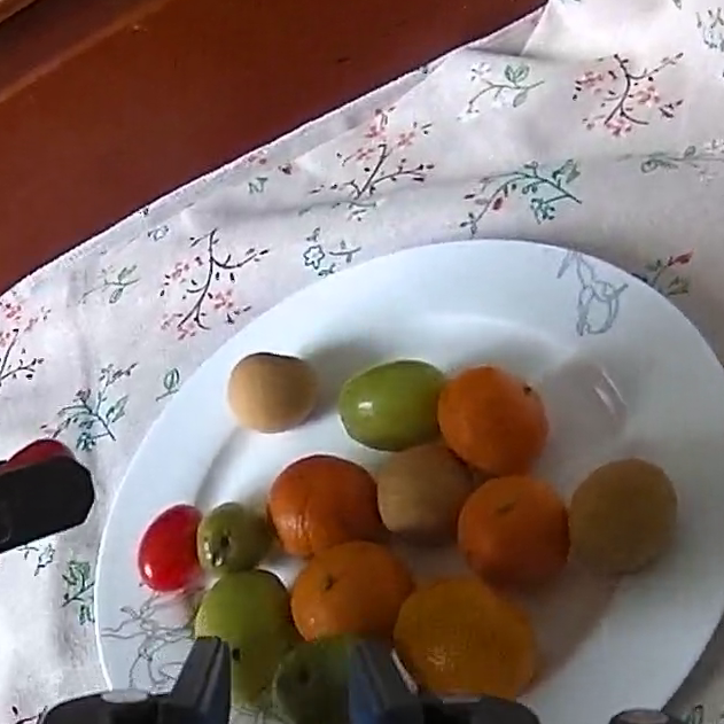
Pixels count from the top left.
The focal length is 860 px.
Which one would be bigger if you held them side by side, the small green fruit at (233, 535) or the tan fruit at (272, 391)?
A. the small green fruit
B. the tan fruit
B. the tan fruit
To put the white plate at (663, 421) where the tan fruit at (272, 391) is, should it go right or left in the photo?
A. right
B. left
B. left
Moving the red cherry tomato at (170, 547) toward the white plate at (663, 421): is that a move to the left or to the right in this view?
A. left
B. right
B. right
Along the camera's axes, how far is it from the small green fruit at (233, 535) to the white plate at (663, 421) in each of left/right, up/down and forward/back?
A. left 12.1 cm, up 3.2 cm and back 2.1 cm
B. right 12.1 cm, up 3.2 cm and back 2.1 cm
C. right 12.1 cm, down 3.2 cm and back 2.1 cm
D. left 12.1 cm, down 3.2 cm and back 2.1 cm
B. right 12.1 cm, up 3.2 cm and back 2.1 cm
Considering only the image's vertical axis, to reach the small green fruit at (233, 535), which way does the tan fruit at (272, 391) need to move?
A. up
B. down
B. down
